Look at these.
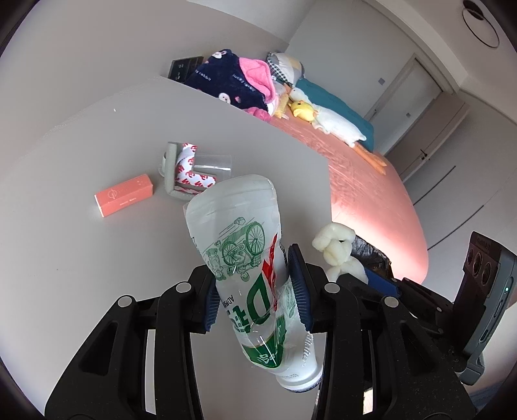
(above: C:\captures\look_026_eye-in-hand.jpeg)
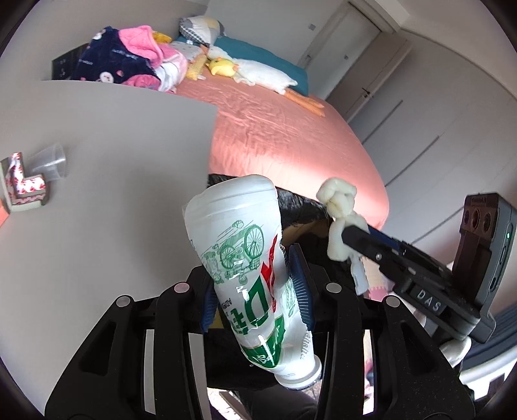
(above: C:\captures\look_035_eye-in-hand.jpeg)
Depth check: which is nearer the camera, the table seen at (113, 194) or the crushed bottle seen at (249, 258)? the crushed bottle
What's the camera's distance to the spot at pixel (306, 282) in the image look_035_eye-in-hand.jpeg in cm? 8.2 centimetres
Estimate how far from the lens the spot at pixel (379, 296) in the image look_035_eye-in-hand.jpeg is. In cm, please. 138.4 centimetres
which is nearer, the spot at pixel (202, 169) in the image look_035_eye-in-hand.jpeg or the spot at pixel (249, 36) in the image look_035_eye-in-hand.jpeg the spot at pixel (202, 169) in the image look_035_eye-in-hand.jpeg
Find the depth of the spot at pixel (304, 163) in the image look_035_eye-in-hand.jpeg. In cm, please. 98.4 centimetres
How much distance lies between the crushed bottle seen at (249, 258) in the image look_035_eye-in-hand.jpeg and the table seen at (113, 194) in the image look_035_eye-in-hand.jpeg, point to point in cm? 18.6 centimetres
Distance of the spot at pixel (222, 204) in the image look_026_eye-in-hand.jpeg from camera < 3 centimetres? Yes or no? no
